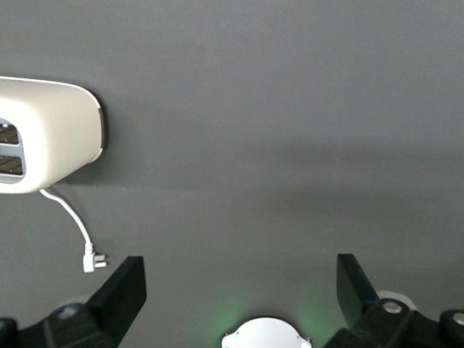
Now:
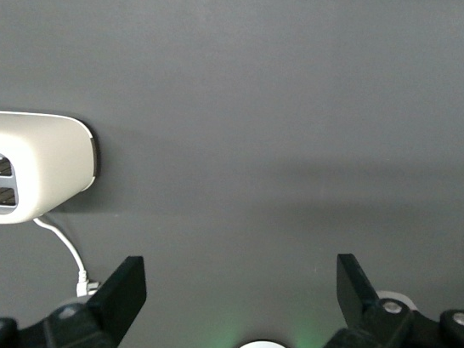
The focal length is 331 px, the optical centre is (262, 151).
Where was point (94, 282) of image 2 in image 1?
[101, 255]
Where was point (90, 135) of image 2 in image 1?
[98, 105]
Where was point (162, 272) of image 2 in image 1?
[169, 247]
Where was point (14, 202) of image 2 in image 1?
[21, 172]
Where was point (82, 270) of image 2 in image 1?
[88, 243]
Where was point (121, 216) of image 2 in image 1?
[129, 190]
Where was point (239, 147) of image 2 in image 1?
[252, 123]
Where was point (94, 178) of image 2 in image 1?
[102, 150]
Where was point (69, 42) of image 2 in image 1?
[76, 5]
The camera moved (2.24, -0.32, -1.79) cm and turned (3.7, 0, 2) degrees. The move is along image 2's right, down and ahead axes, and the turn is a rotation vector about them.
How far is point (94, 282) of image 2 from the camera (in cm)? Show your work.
Same point in image 1: (101, 255)
Lens distortion: small
Without the rotation = (101, 255) rotated by (-3.7, 0, -2) degrees = (101, 285)
Disparity in x = 101 - 94 = 7 px, too small to triangulate
Depth by eye: about 64.3 cm
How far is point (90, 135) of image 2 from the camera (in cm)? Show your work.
Same point in image 1: (98, 105)
Lens distortion: small
Without the rotation = (98, 105) rotated by (-3.7, 0, -2) degrees = (98, 132)
Disparity in x = 98 - 90 = 8 px, too small to triangulate
Depth by eye: about 56.2 cm
